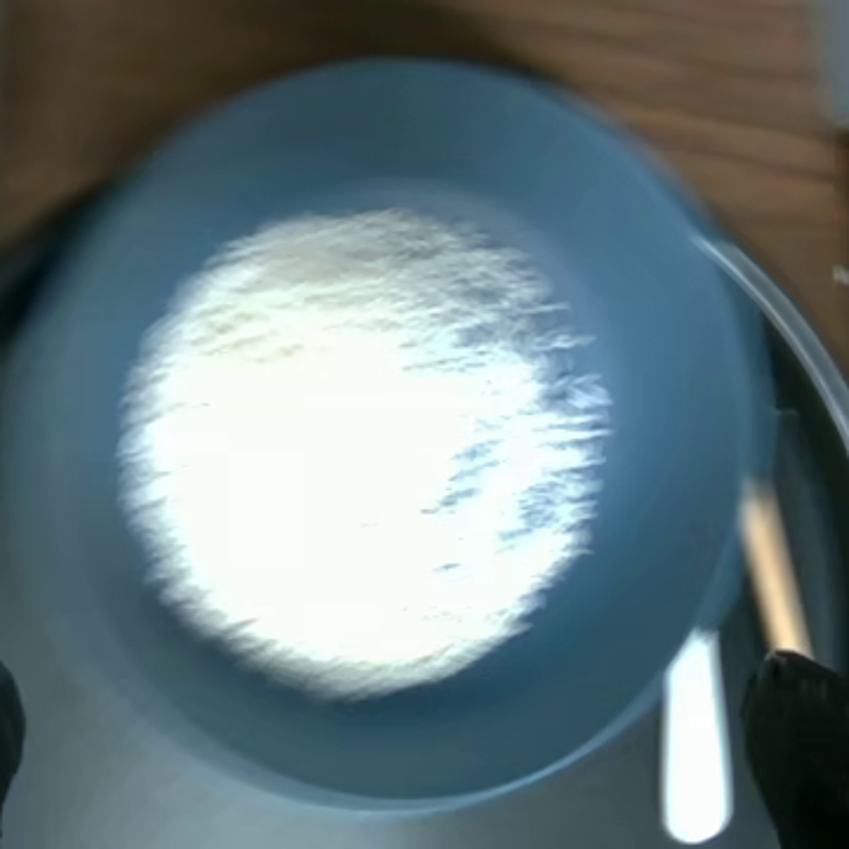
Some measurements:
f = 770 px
1. How wide should I open the fingers to get around the rice?
About 6.1 in
